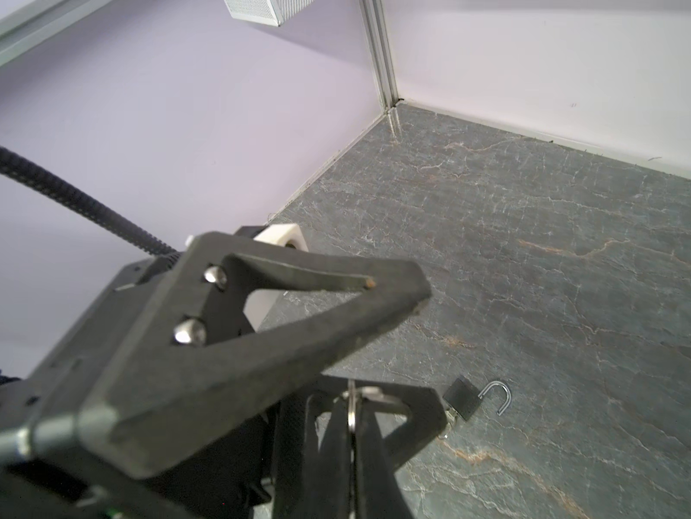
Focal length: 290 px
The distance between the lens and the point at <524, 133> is 50.8 cm.
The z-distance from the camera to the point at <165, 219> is 53.8 cm.
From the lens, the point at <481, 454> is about 30.3 cm away.
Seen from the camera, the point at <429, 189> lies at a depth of 51.4 cm.
